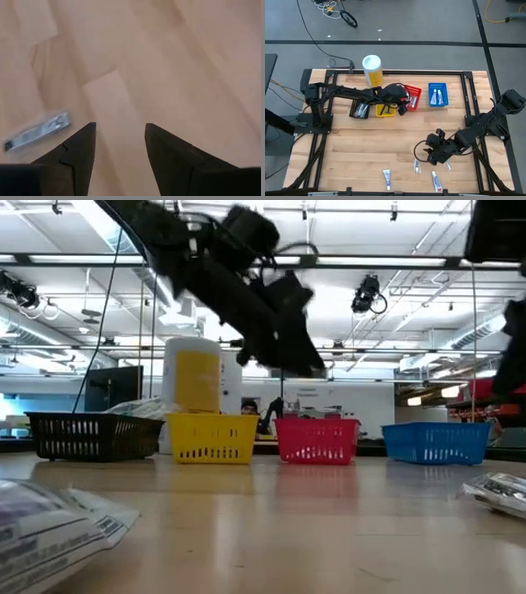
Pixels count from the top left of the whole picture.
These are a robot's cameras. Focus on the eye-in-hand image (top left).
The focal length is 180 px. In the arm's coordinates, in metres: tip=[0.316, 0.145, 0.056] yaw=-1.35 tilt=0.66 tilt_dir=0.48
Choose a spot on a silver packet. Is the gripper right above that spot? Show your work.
Silver packet: pixel (35, 132)
Where the gripper would land: (131, 137)
Gap right in the image ≈ -0.099 m
Gap up in the image ≈ 0.005 m
Image right, in the arm's axes = (cos(yaw), sin(yaw)) = (cos(-1.35), sin(-1.35)) = (0.219, -0.976)
Image up, in the arm's axes = (-sin(yaw), cos(yaw)) = (0.976, 0.219)
Move = gap right × image right + gap up × image up = -0.099 × (0.219, -0.976) + 0.005 × (0.976, 0.219) = (-0.017, 0.098) m
Target = tip + move = (0.316, 0.145) + (-0.017, 0.098) = (0.299, 0.243) m
Length of the move = √((-0.017)² + 0.098²) = 0.099 m
Lined up (within 0.02 m)? 0.099 ≥ 0.02, so no
